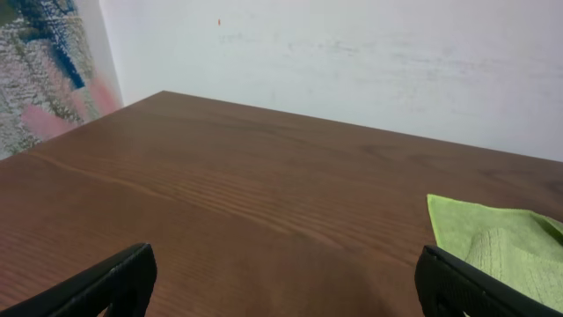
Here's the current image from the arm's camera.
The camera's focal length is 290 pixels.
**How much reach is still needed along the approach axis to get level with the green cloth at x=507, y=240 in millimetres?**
191

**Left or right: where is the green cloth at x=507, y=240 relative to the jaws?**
right

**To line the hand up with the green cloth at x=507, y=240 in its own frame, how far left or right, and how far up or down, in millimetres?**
268 to the right, 166 down

